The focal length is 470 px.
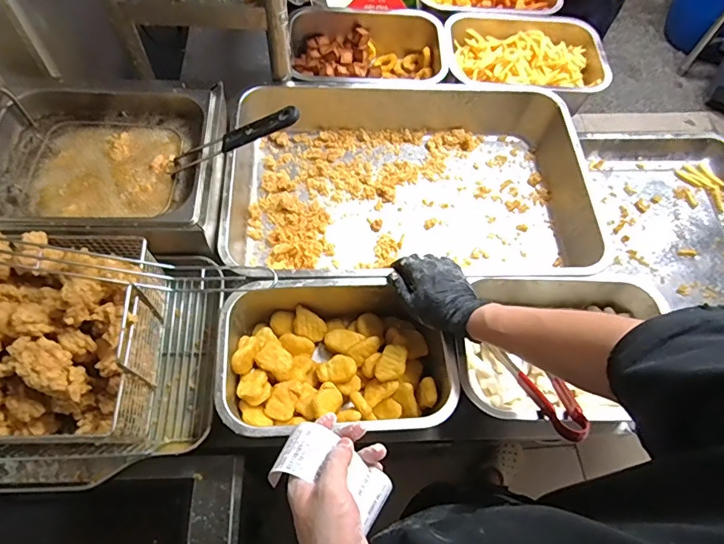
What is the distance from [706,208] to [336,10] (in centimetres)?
85.3

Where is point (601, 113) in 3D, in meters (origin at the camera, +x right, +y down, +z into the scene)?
(1.087, -0.717, 2.226)

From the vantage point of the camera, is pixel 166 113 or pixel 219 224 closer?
pixel 219 224

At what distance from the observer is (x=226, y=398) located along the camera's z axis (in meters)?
0.61

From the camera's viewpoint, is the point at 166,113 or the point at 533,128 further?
the point at 533,128

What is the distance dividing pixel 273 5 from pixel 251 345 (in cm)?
51.9

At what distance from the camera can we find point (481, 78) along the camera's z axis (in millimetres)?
967

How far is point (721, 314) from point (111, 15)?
882 millimetres

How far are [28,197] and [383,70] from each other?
0.72m

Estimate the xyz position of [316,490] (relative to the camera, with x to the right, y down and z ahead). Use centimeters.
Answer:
(-3.7, 17.7, 37.6)

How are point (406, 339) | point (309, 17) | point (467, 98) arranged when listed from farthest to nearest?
point (309, 17) → point (467, 98) → point (406, 339)

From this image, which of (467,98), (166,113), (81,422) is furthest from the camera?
(467,98)

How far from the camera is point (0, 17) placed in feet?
2.30

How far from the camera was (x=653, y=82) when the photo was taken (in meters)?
2.35

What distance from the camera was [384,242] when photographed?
2.698ft

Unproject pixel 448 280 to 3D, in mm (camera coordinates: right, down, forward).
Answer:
(115, 12, 635)

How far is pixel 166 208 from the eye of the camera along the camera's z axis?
683 mm

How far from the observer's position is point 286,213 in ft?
2.72

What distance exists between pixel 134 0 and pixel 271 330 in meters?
0.55

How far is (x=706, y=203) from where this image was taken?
3.261 ft

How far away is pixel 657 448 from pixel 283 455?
31.0cm

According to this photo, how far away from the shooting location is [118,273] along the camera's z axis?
56.1 centimetres

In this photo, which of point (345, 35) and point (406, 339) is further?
point (345, 35)
